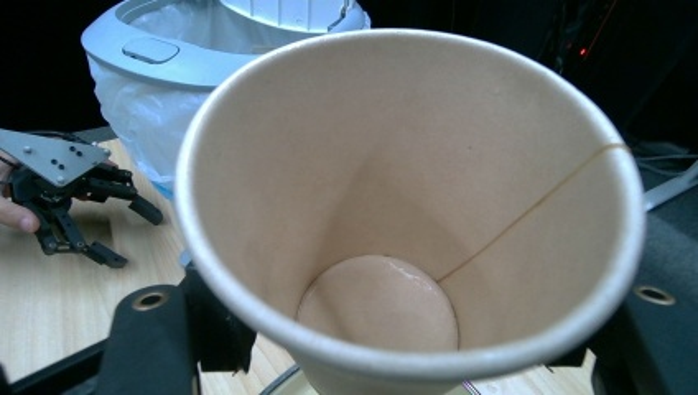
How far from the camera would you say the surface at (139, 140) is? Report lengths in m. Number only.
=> 0.277
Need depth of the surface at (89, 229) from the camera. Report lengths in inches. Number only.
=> 17.1
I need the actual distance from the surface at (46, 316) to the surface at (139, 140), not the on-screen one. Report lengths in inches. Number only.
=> 9.1
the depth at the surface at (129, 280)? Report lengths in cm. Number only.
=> 38.9
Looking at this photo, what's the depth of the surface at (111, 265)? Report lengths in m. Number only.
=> 0.391
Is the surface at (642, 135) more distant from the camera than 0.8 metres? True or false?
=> true
